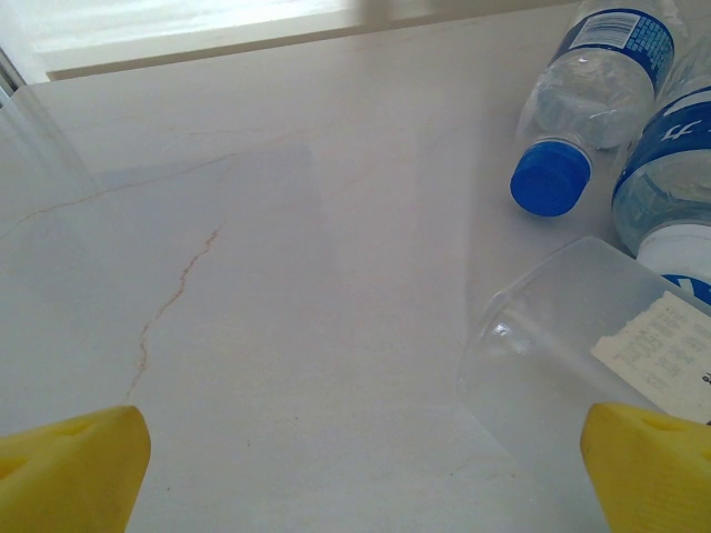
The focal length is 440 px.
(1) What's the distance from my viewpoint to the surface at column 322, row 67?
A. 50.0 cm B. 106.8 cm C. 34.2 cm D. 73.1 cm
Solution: C
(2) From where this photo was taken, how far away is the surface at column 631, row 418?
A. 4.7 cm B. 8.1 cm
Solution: B
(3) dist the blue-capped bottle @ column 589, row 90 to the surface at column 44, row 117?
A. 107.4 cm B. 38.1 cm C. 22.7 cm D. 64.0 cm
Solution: B
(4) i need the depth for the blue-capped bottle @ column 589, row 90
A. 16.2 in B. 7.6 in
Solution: B
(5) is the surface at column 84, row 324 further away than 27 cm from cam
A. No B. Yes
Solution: A
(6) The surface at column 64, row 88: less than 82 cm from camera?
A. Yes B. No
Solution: A
